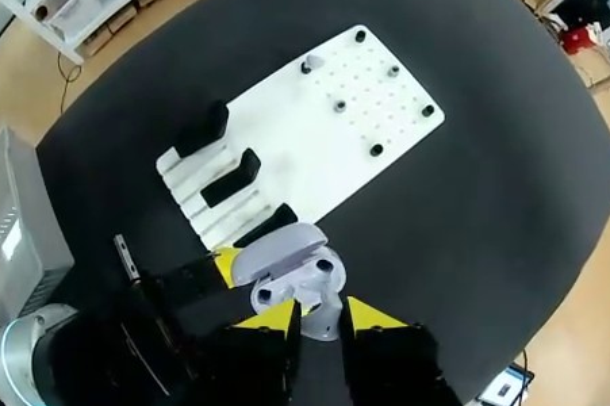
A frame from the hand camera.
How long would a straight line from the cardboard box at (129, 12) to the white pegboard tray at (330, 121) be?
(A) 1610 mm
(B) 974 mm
A
